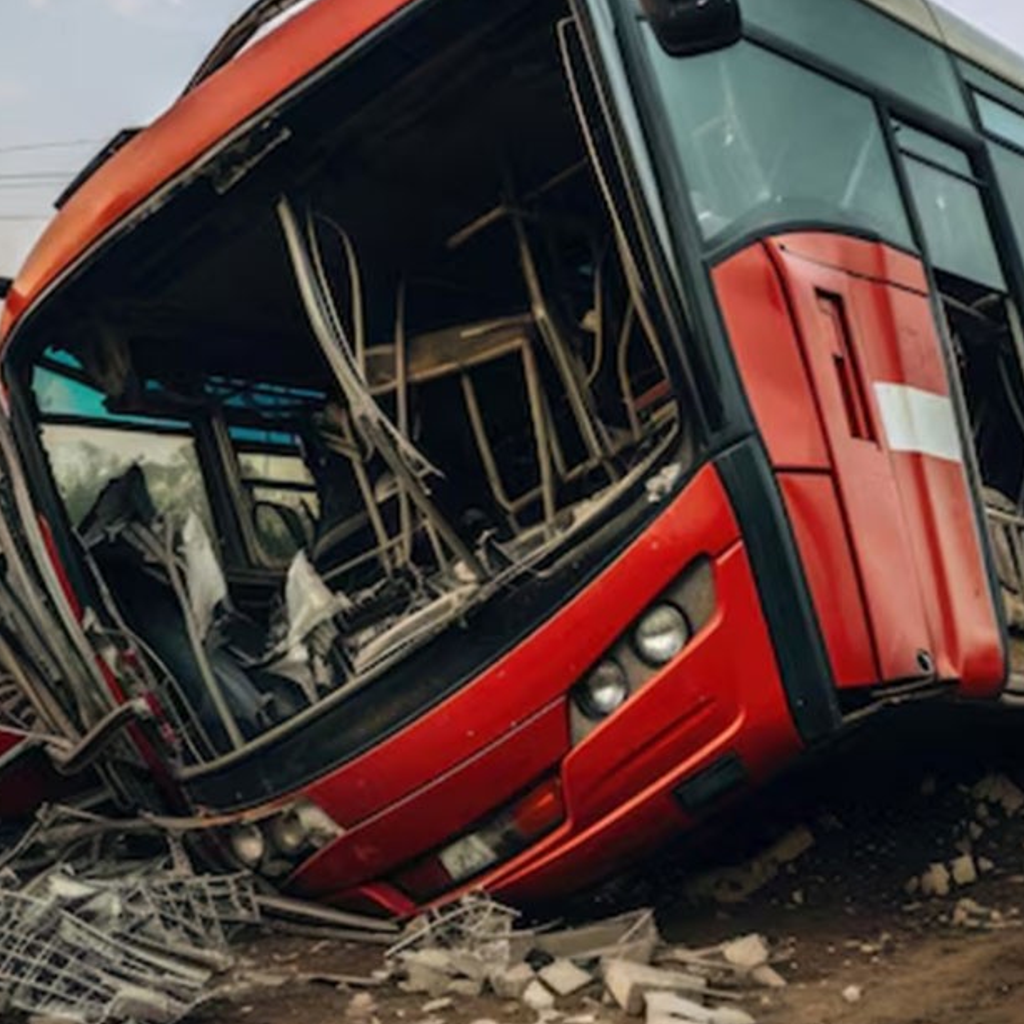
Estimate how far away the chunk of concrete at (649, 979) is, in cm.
360.5
